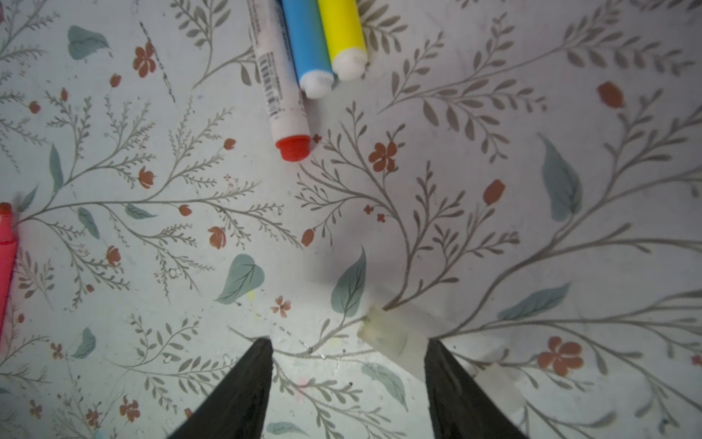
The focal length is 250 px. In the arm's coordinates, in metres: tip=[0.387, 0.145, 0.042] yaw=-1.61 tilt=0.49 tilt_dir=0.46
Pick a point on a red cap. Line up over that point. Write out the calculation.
Red cap: pixel (293, 147)
Where the gripper would land: (358, 322)
Offset right in the picture: about -0.024 m
Offset up in the picture: about 0.077 m
Picture right, in the arm's axes = (cos(yaw), sin(yaw)) = (cos(-1.61), sin(-1.61)) = (-0.039, -0.999)
Picture up, in the arm's axes = (-sin(yaw), cos(yaw)) = (0.999, -0.039)
Move = offset right * picture right + offset up * picture up = -0.024 * (-0.039, -0.999) + 0.077 * (0.999, -0.039) = (0.078, 0.021) m
Goal = tip + move = (0.387, 0.145) + (0.078, 0.021) = (0.465, 0.166) m
Distance to move = sqrt(0.078^2 + 0.021^2) = 0.081 m
Lined up before the move (within 0.02 m)? 0.081 >= 0.02, so no
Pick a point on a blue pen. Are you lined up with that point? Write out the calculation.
Blue pen: pixel (305, 31)
Where the gripper would land: (358, 322)
Offset right in the picture: about -0.018 m
Offset up in the picture: about 0.120 m
Picture right, in the arm's axes = (cos(yaw), sin(yaw)) = (cos(-1.61), sin(-1.61)) = (-0.039, -0.999)
Picture up, in the arm's axes = (-sin(yaw), cos(yaw)) = (0.999, -0.039)
Move = offset right * picture right + offset up * picture up = -0.018 * (-0.039, -0.999) + 0.120 * (0.999, -0.039) = (0.121, 0.013) m
Goal = tip + move = (0.387, 0.145) + (0.121, 0.013) = (0.508, 0.158) m
Distance to move = sqrt(0.121^2 + 0.013^2) = 0.122 m
Lined up (within 0.02 m)? 0.122 >= 0.02, so no
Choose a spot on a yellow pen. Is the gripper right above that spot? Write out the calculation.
Yellow pen: pixel (344, 38)
Where the gripper would land: (358, 322)
Offset right in the picture: about -0.001 m
Offset up in the picture: about 0.115 m
Picture right, in the arm's axes = (cos(yaw), sin(yaw)) = (cos(-1.61), sin(-1.61)) = (-0.039, -0.999)
Picture up, in the arm's axes = (-sin(yaw), cos(yaw)) = (0.999, -0.039)
Move = offset right * picture right + offset up * picture up = -0.001 * (-0.039, -0.999) + 0.115 * (0.999, -0.039) = (0.115, -0.003) m
Goal = tip + move = (0.387, 0.145) + (0.115, -0.003) = (0.502, 0.142) m
Distance to move = sqrt(0.115^2 + (-0.003)^2) = 0.115 m
Lined up (within 0.02 m)? 0.115 >= 0.02, so no
